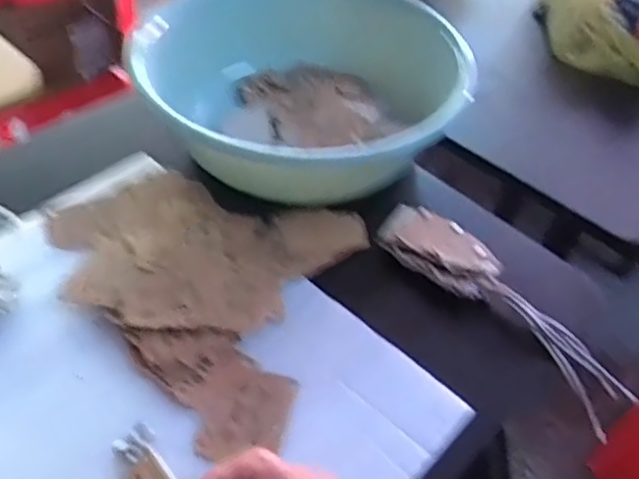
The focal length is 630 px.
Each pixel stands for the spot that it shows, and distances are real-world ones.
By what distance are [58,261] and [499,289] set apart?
35.0 cm

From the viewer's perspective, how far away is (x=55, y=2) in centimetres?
136.4

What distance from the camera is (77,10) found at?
1.374m

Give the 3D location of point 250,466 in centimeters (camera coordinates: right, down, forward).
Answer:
(-3.6, 11.8, 32.6)

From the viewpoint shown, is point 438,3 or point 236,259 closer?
point 236,259

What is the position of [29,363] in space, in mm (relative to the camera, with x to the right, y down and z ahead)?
(-201, 87, 450)

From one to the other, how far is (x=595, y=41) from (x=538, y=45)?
0.072 metres

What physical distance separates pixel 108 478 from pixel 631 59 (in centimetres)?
73.3

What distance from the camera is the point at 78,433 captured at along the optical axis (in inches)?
16.55

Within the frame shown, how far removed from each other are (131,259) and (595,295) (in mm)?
1276

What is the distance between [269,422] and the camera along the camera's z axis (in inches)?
16.85

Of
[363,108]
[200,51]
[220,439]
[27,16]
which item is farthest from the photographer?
[27,16]

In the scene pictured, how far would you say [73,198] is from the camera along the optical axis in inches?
22.29

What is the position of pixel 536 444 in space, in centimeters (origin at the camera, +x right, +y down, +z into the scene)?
(40.9, 38.7, 116.5)

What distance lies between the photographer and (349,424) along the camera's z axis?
42.9cm

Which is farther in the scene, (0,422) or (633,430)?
(633,430)

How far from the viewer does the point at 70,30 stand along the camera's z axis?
1382 millimetres

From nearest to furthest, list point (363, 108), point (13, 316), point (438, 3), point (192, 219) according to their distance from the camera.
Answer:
point (13, 316)
point (192, 219)
point (363, 108)
point (438, 3)

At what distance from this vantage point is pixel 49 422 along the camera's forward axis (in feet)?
1.392

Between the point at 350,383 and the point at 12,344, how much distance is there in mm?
239

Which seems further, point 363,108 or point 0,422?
point 363,108

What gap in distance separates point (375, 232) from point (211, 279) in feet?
0.494

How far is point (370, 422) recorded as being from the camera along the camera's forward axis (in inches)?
16.88
